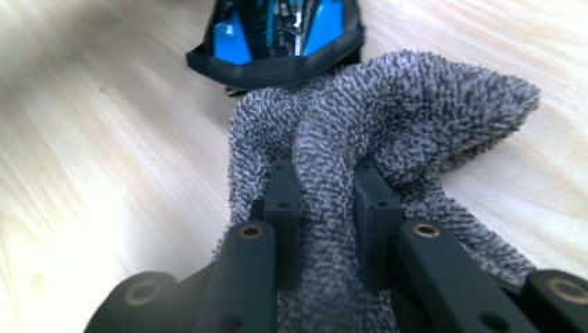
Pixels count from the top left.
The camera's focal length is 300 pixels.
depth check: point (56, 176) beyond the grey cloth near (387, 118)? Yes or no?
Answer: yes
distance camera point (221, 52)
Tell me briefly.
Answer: Estimated at 0.119 m.
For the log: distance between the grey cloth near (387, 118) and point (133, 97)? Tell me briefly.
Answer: Close to 0.137 m.
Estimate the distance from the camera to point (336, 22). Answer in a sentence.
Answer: Its depth is about 0.112 m.
